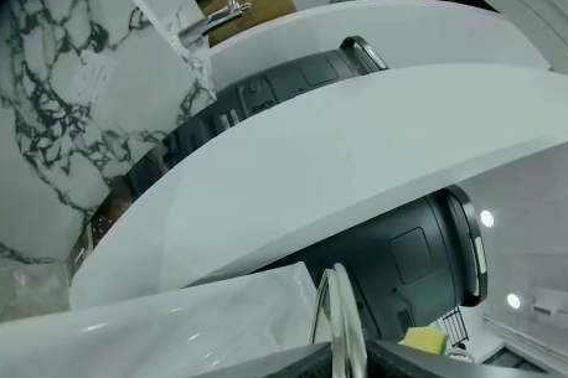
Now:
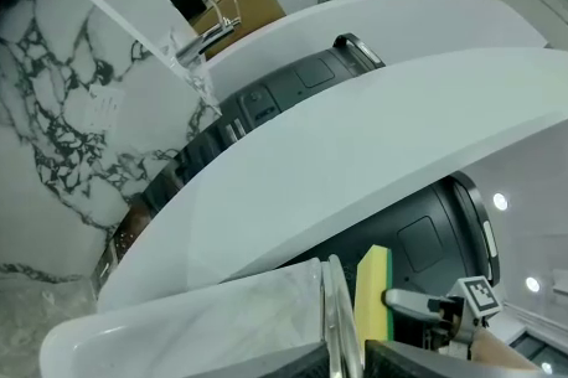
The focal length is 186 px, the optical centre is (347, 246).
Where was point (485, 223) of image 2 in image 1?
[477, 239]
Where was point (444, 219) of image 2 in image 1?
[436, 232]
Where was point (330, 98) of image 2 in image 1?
[333, 93]
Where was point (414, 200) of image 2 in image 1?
[408, 210]
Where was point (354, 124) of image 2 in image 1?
[356, 123]
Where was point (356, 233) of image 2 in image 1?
[346, 239]
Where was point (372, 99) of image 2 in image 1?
[378, 100]
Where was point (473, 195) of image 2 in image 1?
[467, 209]
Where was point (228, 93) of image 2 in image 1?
[228, 82]
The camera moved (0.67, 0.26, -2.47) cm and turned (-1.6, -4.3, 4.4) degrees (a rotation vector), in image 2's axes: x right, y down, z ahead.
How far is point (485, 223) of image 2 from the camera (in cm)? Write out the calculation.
Same point in image 1: (477, 239)
Lens distortion: too large to triangulate
Estimated depth: about 50.6 cm
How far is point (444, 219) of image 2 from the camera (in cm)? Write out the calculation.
Same point in image 1: (436, 232)
Lens distortion: too large to triangulate
Estimated depth: about 56.8 cm
